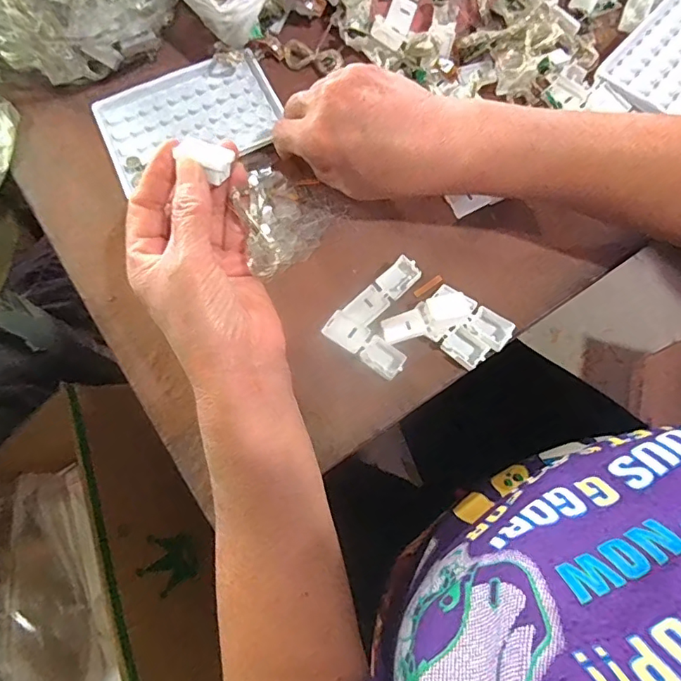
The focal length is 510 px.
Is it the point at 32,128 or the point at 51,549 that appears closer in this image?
the point at 32,128

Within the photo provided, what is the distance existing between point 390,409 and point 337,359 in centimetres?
4.6

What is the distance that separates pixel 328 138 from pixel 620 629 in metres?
0.273

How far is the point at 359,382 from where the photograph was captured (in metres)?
0.326

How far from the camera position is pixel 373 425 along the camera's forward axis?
0.318 metres

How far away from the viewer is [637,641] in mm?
191

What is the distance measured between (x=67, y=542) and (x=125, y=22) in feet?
2.393

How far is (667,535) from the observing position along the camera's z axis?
21.7 cm

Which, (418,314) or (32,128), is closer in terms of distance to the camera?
(418,314)

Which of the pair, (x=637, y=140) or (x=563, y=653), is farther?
(x=637, y=140)

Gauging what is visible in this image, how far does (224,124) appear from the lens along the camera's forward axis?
0.389 m

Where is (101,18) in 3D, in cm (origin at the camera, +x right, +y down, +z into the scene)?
(-16.4, -22.1, 34.9)

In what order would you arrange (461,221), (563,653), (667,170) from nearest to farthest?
1. (563,653)
2. (667,170)
3. (461,221)

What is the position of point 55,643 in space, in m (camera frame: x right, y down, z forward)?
(-0.400, 0.425, 0.716)

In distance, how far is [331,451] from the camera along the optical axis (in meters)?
0.312

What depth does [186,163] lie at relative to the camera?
0.855 feet

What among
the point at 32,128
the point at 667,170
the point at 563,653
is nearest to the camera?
the point at 563,653

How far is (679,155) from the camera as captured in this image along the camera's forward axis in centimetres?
26.8

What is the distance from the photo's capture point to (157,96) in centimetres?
40.1

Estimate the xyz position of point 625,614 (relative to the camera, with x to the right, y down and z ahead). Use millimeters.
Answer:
(112, 107, 199)

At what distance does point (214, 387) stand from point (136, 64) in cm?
31.2

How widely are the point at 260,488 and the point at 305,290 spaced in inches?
5.51

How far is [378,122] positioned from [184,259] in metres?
0.135
